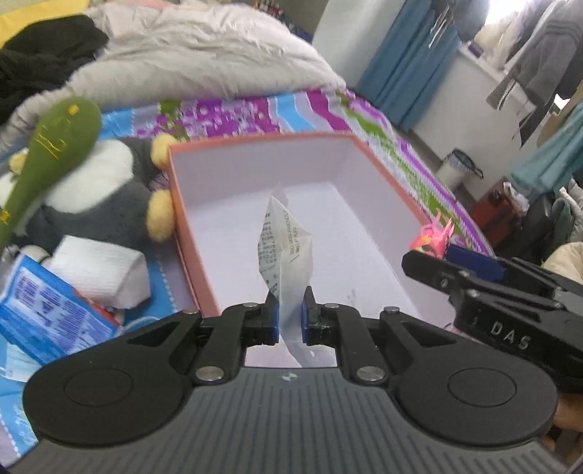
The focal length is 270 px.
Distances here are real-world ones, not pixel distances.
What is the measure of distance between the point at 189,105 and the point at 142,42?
0.973 ft

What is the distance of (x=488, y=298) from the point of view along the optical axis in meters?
0.101

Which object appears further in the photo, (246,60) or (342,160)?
(246,60)

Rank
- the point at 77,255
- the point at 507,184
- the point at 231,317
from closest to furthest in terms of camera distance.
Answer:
1. the point at 231,317
2. the point at 77,255
3. the point at 507,184

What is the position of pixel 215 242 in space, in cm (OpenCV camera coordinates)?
(-10.6, 1.9, 37.2)

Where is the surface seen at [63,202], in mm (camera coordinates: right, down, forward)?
(-265, -31, 234)

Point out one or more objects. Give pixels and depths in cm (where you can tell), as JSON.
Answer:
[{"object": "green plush stick", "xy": [47, 146]}, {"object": "thin white printed plastic packet", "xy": [288, 252], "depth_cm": 12.7}, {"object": "white tissue pack", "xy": [98, 270], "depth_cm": 23.3}, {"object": "orange-rimmed open box", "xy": [262, 140], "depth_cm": 36.5}, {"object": "blue packet", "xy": [47, 310]}]

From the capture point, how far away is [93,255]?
0.234 m

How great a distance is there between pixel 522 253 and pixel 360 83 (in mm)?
1875

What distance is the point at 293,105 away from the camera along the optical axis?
0.638m

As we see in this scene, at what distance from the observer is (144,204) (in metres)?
0.271

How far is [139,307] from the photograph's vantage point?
285 mm

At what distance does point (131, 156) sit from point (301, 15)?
183.3 centimetres

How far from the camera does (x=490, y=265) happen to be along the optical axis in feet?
0.521

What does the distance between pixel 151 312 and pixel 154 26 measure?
88.2 centimetres

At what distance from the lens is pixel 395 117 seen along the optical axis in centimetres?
203.4

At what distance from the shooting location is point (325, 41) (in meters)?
1.568

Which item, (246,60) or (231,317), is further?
(246,60)
